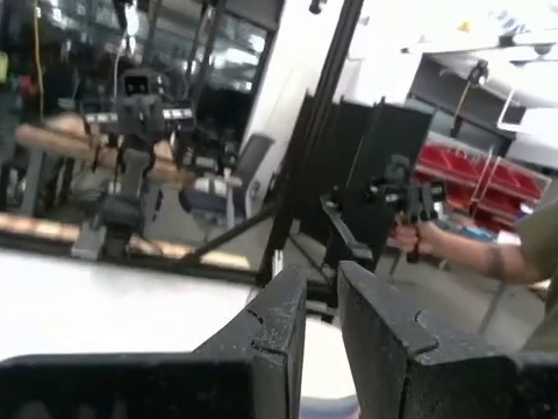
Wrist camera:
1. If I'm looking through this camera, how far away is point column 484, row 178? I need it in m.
Around 3.860 meters
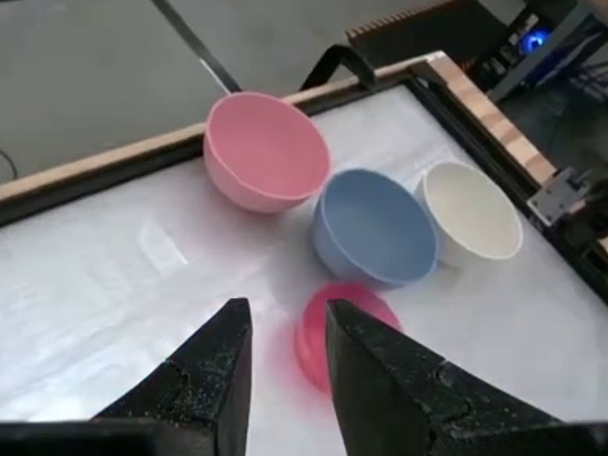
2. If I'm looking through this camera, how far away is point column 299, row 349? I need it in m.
Around 0.531 meters
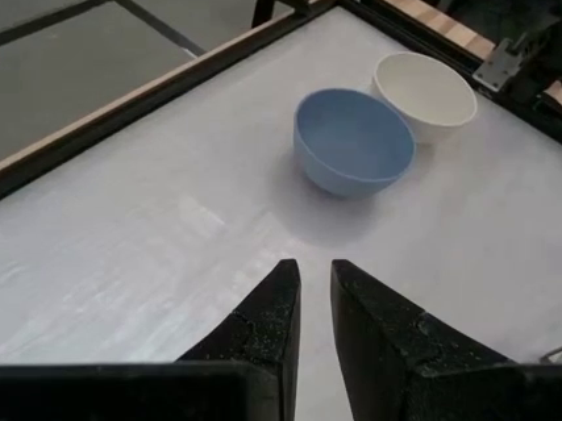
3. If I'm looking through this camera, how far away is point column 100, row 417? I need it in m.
Around 0.037 meters
